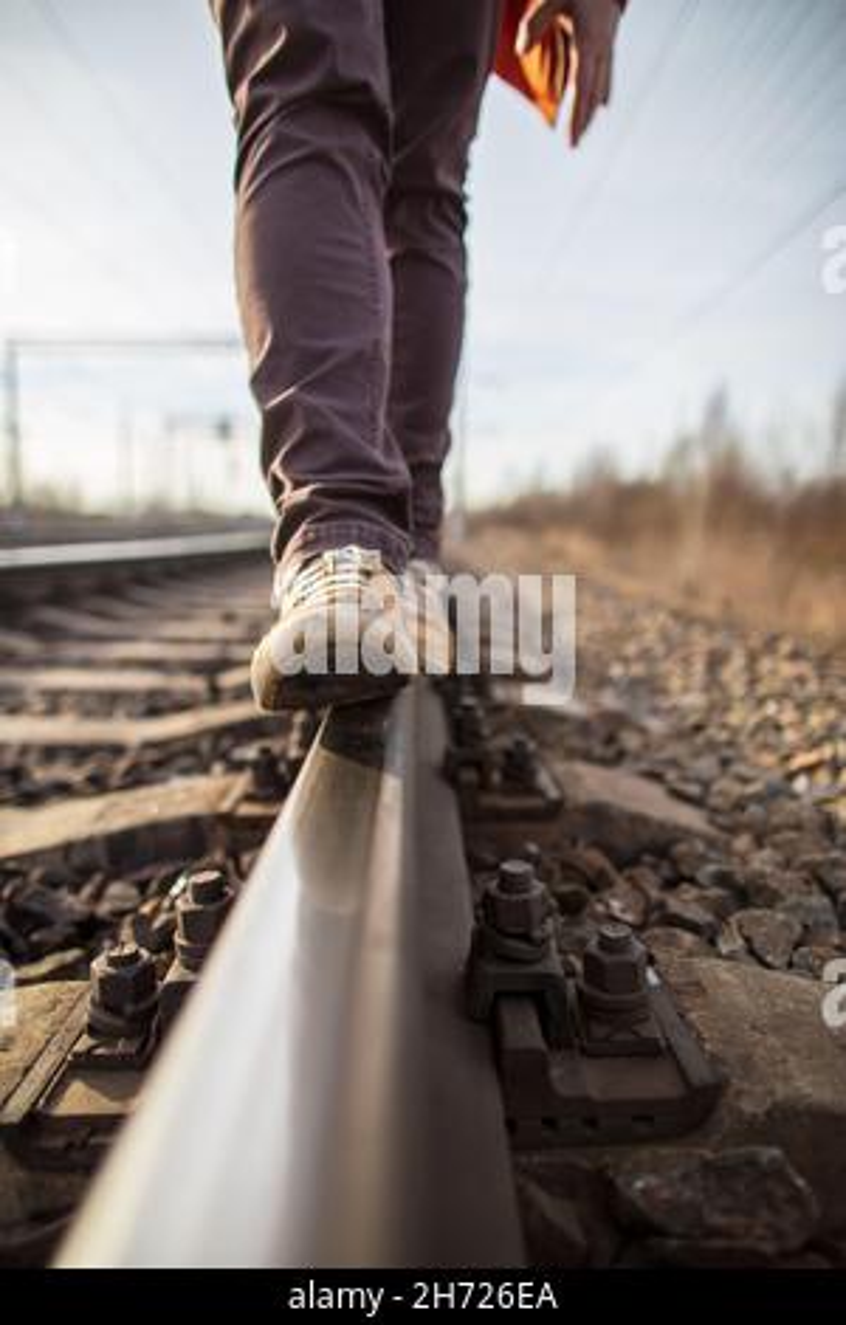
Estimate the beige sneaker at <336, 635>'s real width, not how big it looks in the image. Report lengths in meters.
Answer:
0.108 meters
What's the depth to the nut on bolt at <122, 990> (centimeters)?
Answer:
78.0 centimeters
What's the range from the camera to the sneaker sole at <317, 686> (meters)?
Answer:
0.918 meters
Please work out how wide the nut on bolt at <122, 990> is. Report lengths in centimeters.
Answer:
4.0 centimeters
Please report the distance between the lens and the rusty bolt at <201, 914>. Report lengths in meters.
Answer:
0.806 meters
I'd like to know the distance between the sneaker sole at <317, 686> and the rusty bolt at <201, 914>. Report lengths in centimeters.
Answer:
19.0 centimeters
